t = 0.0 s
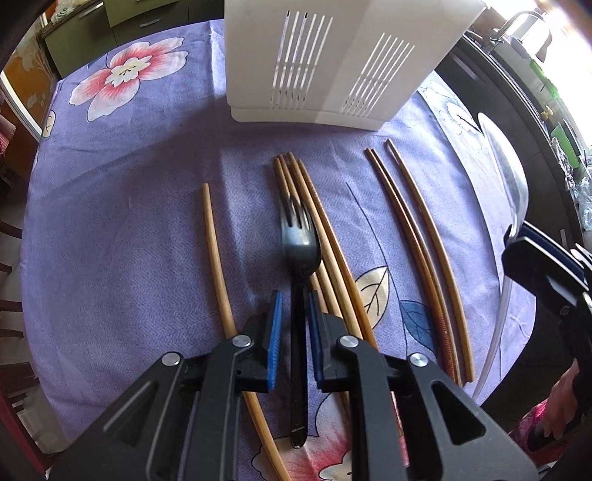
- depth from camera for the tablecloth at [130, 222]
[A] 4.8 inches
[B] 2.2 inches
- [A]
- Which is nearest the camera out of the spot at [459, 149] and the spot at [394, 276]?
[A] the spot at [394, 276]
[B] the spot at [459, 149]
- [A]
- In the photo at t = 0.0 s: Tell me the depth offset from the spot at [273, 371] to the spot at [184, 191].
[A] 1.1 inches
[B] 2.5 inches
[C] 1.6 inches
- [B]
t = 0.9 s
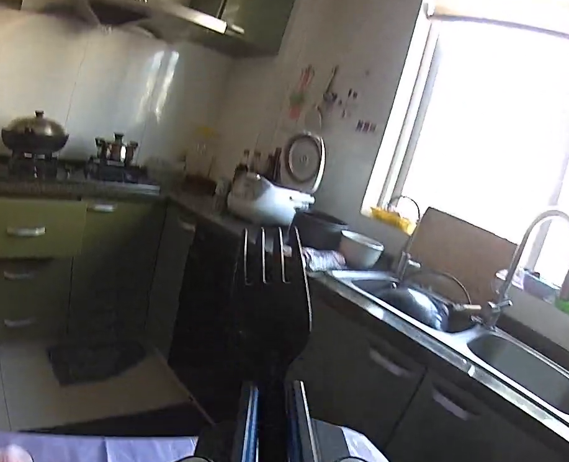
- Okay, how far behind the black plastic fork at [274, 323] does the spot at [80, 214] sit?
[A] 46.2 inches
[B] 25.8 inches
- [A]
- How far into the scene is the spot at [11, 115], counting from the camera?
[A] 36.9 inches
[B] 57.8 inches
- [B]
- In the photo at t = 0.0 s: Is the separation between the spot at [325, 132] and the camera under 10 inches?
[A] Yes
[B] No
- [A]
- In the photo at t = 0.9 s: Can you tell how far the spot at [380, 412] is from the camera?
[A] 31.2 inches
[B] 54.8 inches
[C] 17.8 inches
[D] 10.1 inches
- [A]
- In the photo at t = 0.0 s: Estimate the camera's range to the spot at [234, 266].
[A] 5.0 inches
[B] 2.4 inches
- [A]
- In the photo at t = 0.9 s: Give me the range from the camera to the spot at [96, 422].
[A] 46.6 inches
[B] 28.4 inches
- [A]
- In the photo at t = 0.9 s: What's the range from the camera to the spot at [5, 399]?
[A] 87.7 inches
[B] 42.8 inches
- [B]
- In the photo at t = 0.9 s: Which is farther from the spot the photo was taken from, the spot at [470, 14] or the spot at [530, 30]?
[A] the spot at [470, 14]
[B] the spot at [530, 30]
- [A]
